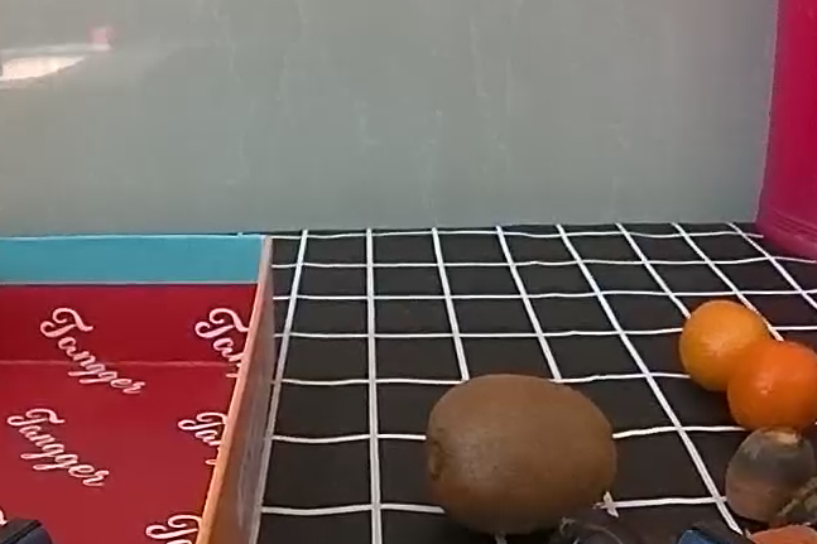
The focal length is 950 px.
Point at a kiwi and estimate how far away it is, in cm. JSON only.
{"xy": [519, 452], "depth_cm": 26.4}
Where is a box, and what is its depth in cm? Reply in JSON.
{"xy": [85, 389], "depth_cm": 36.8}
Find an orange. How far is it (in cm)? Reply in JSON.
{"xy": [779, 384], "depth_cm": 31.5}
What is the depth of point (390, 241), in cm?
54.3
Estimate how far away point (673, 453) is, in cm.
32.5
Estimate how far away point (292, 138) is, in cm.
58.5
